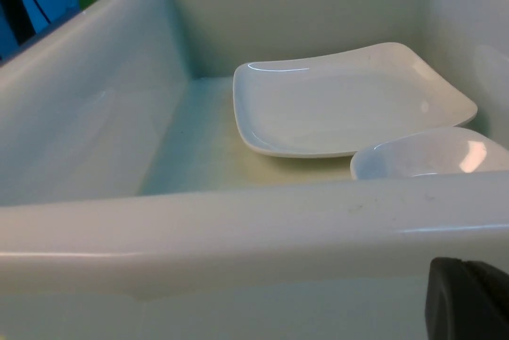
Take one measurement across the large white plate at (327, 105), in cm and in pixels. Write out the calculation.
Actual size ≈ 24.0 cm
Edges: (236, 118), (452, 86)
Apparent size = √((452 - 236)² + (118 - 86)²) = 218 px
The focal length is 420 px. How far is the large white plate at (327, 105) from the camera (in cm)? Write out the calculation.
Depth = focal length × actual size / apparent size = 420 × 24.0 / 218 = 46.2 cm
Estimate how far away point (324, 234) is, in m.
0.131
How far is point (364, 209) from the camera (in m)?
0.136
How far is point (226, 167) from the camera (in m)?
0.408
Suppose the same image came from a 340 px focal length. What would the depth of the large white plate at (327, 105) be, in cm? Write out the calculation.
Depth = focal length × actual size / apparent size = 340 × 24.0 / 218 = 37.4 cm
